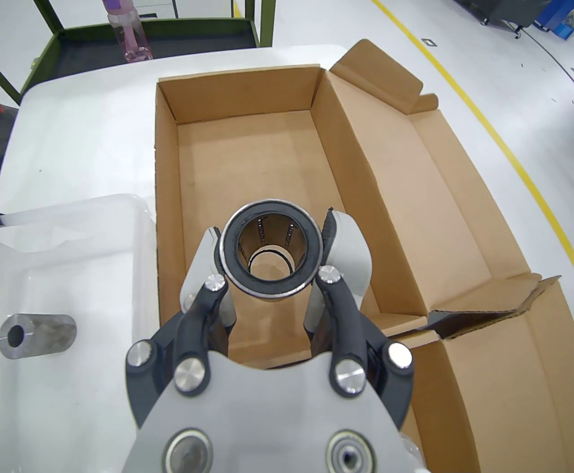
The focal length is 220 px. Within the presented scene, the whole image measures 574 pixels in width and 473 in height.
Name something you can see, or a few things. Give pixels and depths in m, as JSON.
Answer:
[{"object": "bearing", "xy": [271, 289], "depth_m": 0.102}]

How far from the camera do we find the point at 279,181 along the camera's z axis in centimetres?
28.5

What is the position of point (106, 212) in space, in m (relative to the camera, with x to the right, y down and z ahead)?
(-0.141, -0.013, 0.168)

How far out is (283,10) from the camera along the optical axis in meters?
1.62

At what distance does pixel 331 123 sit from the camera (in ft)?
0.92

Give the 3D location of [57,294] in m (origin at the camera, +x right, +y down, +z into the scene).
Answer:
(-0.247, 0.073, 0.221)

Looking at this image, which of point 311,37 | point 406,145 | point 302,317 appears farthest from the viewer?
point 311,37

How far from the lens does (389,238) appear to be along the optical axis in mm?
206

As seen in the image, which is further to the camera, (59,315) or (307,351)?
(59,315)

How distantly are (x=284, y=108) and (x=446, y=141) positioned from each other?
28.6cm

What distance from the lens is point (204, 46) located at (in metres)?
0.68

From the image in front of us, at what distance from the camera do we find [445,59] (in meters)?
1.58

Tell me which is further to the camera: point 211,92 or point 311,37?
point 311,37

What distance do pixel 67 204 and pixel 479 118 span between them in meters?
2.06

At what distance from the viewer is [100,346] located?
0.21 metres

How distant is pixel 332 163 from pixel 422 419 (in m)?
0.30

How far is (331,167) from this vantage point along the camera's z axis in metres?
0.30

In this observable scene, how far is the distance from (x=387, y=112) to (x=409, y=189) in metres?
0.16
